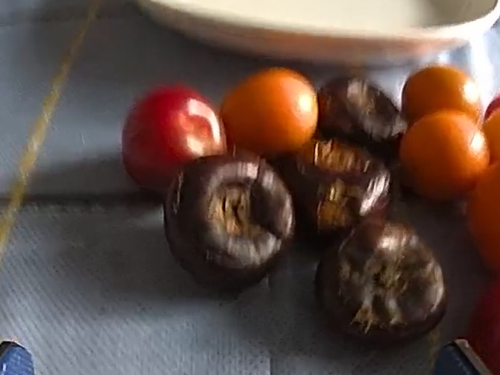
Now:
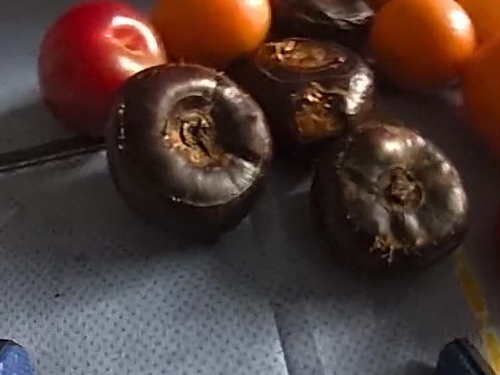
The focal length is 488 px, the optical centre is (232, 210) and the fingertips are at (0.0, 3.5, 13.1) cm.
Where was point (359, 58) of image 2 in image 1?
[383, 165]
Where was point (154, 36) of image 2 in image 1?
[218, 125]
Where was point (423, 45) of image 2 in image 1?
[440, 160]
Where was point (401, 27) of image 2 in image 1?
[424, 143]
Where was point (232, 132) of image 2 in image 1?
[263, 212]
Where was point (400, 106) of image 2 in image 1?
[411, 209]
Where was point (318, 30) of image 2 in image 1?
[354, 137]
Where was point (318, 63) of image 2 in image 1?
[346, 166]
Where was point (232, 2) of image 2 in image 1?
[286, 107]
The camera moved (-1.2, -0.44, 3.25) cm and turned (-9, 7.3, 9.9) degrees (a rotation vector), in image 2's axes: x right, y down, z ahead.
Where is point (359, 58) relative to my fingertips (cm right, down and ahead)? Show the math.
Match in image 1: (383, 165)
Lens distortion: significant, but it mostly cancels in the depth
Without the rotation = (383, 165) rotated by (9, -7.3, -9.9) degrees = (304, 68)
Parallax in x = 304 − 359 = -55 px
Pixels from centre = 304 − 232 = 72 px
Depth = (focal length × move right − pixels from centre × move ahead) / parallax = (488 × (-1.2) − 72 × 3.25) / (-55) = (-585.6 − 234) / (-55) = -819.6 / (-55) = 14.9 cm
Right of the camera ≈ 4.1 cm
Down from the camera ≈ -4.9 cm
Offset = (right, down, depth) − fingertips = (4.1, -4.9, 14.9) − (0.0, 3.5, 13.1) = (4.1, -8.4, 1.8) cm
If I closed now, would that point be between the fingertips? no
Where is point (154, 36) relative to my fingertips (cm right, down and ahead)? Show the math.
Match in image 1: (218, 125)
Lens distortion: too large to triangulate
Depth ≈ 13.9 cm
Right of the camera ≈ -2.4 cm
Down from the camera ≈ -5.2 cm
Offset = (right, down, depth) − fingertips = (-2.4, -5.2, 13.9) − (0.0, 3.5, 13.1) = (-2.4, -8.7, 0.8) cm
If I closed now, would that point be between the fingertips? no
